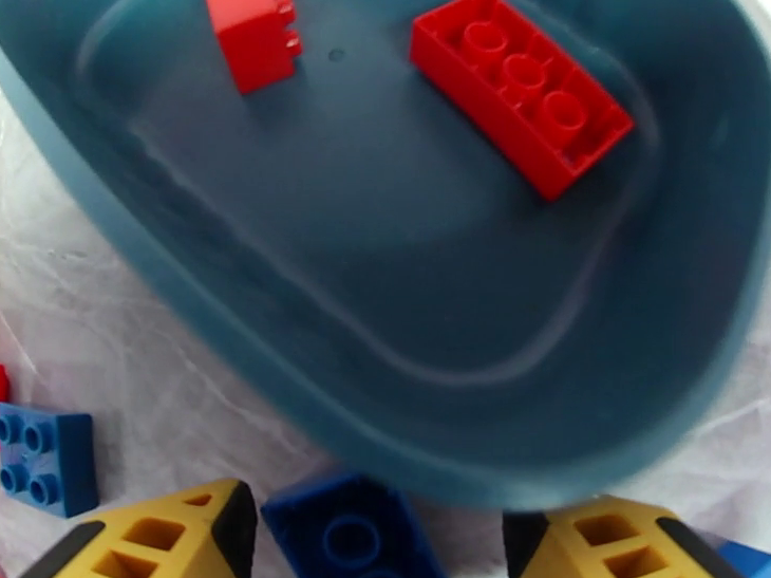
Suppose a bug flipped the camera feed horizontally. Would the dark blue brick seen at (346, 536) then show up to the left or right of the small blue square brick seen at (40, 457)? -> left
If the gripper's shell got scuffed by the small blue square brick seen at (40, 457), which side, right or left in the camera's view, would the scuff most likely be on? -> left
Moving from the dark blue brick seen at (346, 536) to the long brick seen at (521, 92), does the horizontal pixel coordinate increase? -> yes
